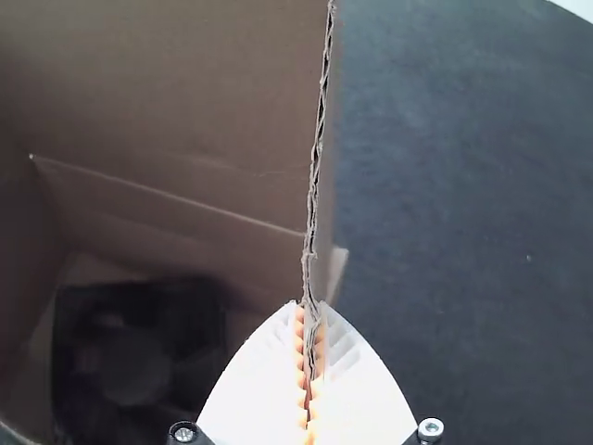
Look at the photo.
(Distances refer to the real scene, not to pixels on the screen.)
(1) Pixel (136, 247) and pixel (476, 249): distance?
Solution: Roughly 21.1 cm.
(2) Let me know the depth of pixel (441, 325).
Solution: Roughly 28.5 cm from the viewpoint.
(3) Quick check: how far is pixel (441, 325) from pixel (465, 273)?
Solution: 4.2 cm
(4) I'm trying to figure out how much farther back pixel (582, 98) is than pixel (11, 279). Any idea?
Solution: It's 19.7 cm deeper.
(5) what depth is pixel (476, 249) at
Solution: I'd say 31.8 cm.
